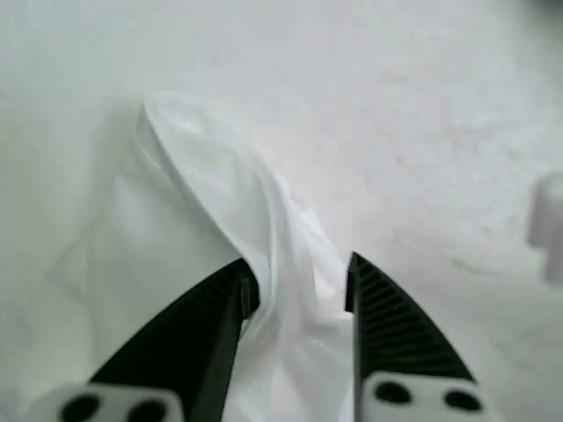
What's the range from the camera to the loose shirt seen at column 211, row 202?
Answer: 0.162m
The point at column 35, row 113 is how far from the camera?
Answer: 0.186m
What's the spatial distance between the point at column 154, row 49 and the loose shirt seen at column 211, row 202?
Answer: 0.076m
